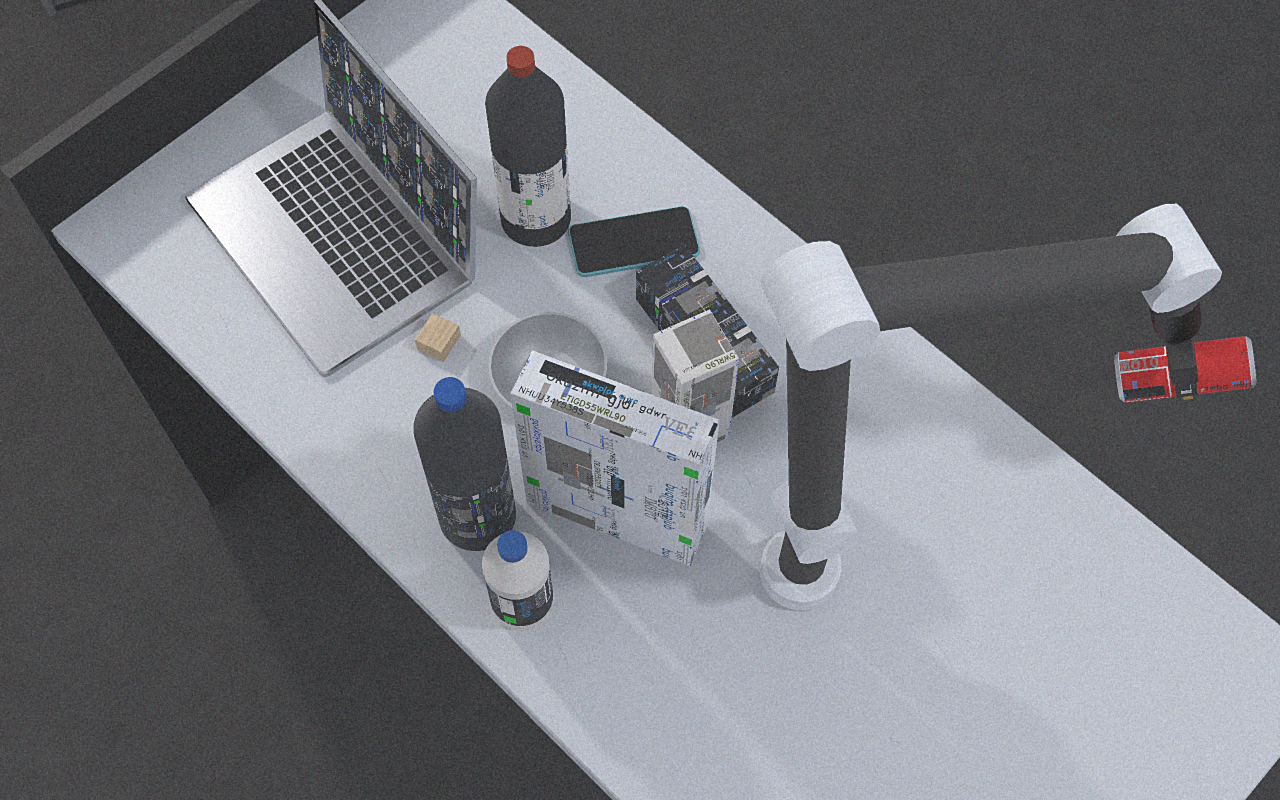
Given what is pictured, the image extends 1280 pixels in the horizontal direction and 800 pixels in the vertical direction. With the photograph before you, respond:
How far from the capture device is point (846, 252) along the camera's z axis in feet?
9.762

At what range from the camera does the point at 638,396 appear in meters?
1.543

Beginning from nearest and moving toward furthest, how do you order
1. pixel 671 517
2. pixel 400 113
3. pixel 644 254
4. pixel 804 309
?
pixel 804 309 < pixel 671 517 < pixel 400 113 < pixel 644 254

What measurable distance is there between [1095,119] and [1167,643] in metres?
1.647

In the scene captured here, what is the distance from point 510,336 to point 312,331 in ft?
0.782

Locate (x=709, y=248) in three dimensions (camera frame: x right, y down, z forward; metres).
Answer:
(0.086, -0.187, 1.946)

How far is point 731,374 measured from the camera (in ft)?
5.519

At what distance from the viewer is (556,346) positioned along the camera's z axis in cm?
187.5

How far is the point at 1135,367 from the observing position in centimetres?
162.3

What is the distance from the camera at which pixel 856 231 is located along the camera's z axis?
2996 mm

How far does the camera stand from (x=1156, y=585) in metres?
1.754

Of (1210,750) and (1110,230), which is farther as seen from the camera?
(1110,230)

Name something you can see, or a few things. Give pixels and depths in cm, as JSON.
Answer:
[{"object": "box", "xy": [693, 293], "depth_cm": 184.0}, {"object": "bottle", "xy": [518, 580], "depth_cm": 161.1}]

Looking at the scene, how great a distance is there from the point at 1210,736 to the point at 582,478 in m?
0.722

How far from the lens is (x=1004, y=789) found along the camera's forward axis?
165.3 cm

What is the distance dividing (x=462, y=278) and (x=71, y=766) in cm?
119.1

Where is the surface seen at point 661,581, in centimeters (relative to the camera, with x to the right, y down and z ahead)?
(2.4, 20.1, 175.2)

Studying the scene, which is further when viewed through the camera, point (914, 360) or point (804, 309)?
point (914, 360)
